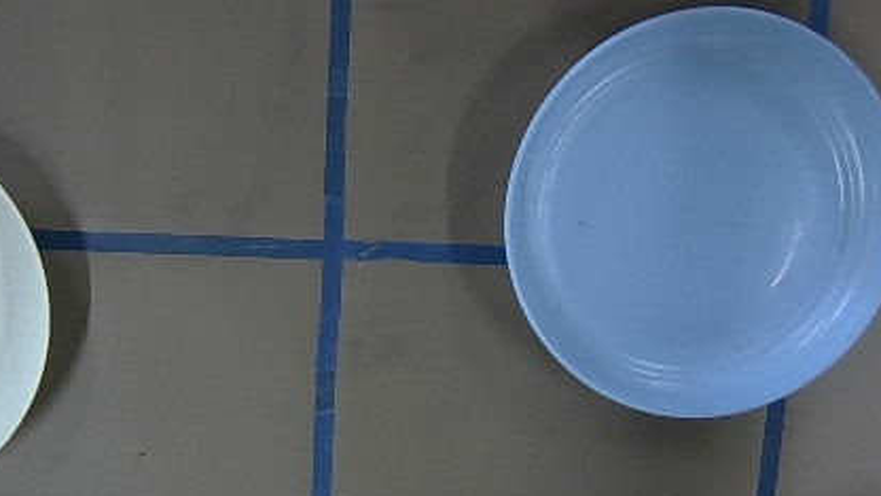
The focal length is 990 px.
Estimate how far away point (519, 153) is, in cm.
47.5
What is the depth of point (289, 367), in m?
0.508
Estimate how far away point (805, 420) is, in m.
0.524
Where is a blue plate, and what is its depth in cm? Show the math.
Location: (708, 213)
Edges: (614, 397), (799, 27)
Apparent size = √((799 − 614)² + (397 − 27)²) = 414 px
Actual size ≈ 19.8 cm
Distance = focal length × actual size ÷ apparent size = 990 × 19.8 ÷ 414 = 47.3 cm
